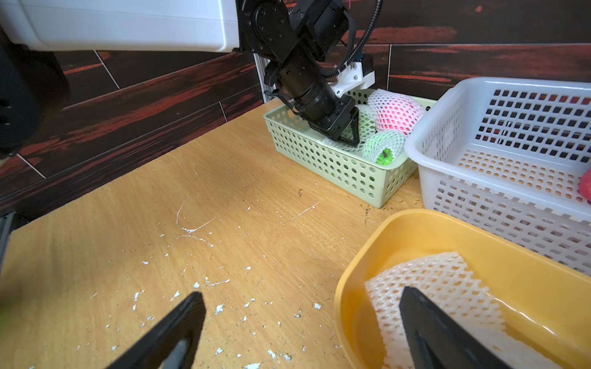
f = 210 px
How far is the white basket seen at x=497, y=146 beyond where the jaws currently end, along the gripper axis?
(A) 287 mm
(B) 183 mm
Answer: A
How close are the fingertips to the yellow tub seen at x=542, y=292, distance-wise?
(A) 435 mm
(B) 249 mm
(C) 762 mm
(D) 142 mm
Answer: B
The white basket seen at x=497, y=146, left or right of the fingertips, and how much?
(A) 341 mm left
(B) 341 mm right
Answer: B
